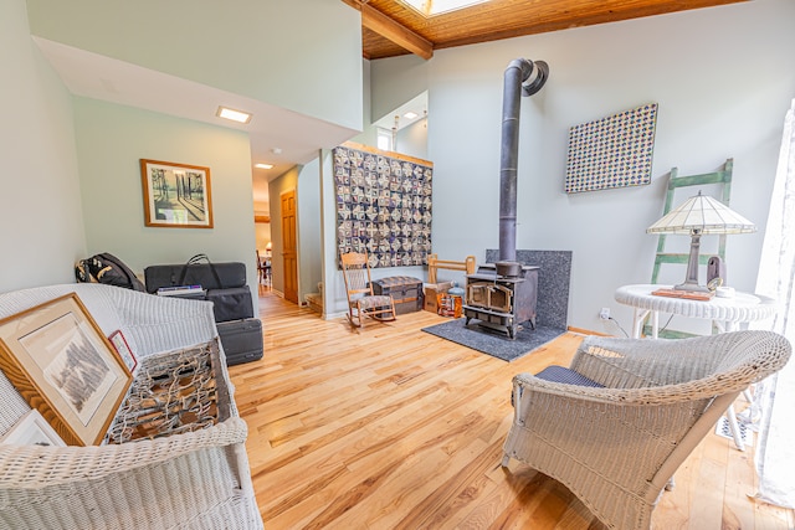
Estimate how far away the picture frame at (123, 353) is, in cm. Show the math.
Edge pixels: (112, 331), (136, 369)
Actual size ≈ 24.3 cm
Apparent size = sqrt((136 - 112)^2 + (369 - 331)^2) = 45 px
Focal length ≈ 270 px
Depth = focal length * actual size / apparent size = 270 * 24.3 / 45 = 145.8 cm
